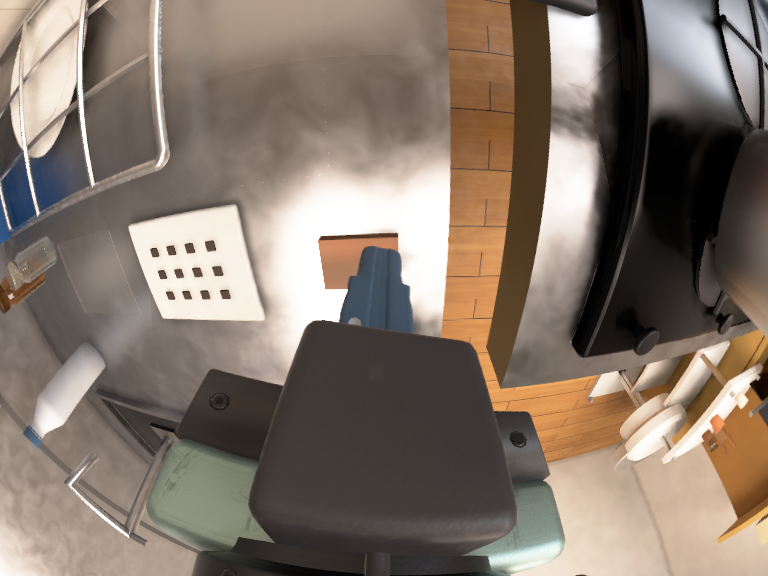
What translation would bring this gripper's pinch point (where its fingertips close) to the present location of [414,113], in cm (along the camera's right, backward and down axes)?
(2.6, -3.8, -12.3)

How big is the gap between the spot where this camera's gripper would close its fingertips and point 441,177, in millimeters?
112

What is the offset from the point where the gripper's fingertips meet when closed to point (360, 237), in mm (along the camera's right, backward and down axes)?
(-18, -85, -28)

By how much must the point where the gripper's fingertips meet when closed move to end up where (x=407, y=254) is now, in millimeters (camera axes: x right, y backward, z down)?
(24, -102, -15)

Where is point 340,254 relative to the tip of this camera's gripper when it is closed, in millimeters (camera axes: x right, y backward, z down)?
(-36, -90, -14)

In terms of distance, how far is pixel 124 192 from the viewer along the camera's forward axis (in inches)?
9.17

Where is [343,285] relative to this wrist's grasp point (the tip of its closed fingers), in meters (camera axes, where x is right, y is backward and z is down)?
(-0.035, -0.106, 0.013)

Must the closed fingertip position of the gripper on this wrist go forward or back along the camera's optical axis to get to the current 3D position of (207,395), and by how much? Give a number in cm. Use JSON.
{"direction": "back", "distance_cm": 11.4}

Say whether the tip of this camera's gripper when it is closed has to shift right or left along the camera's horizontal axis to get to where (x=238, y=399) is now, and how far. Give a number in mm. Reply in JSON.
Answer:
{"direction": "left", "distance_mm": 29}

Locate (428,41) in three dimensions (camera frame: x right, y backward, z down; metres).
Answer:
(0.035, -0.174, -0.192)

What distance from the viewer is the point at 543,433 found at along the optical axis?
203.1 cm

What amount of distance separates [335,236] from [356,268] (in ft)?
0.113

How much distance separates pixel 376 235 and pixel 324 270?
5.7 cm

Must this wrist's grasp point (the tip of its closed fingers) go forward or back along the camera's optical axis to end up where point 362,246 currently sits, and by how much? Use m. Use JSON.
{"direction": "forward", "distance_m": 0.086}

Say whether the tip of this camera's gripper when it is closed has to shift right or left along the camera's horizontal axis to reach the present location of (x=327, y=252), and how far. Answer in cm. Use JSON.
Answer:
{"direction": "left", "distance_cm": 4.8}

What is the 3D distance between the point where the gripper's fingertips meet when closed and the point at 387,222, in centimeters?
9.6

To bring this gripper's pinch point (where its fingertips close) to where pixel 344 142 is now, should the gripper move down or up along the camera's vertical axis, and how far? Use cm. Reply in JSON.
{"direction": "up", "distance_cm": 10.3}

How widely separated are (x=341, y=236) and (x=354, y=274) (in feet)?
0.120

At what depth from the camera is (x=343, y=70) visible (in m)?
0.188

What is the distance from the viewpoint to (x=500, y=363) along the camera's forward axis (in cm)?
34.1
